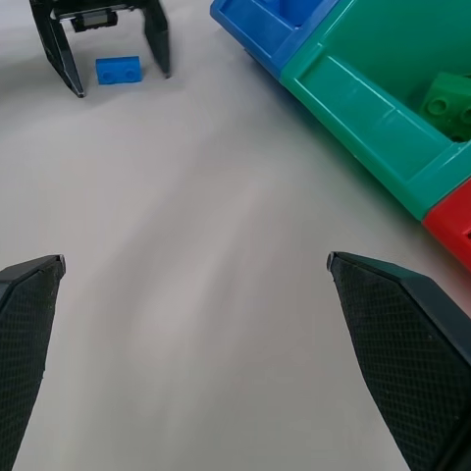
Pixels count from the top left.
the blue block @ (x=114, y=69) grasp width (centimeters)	1.7
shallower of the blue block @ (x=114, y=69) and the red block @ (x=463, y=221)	red block
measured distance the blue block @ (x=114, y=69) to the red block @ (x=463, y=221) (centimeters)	23.2
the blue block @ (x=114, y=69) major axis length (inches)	1.2
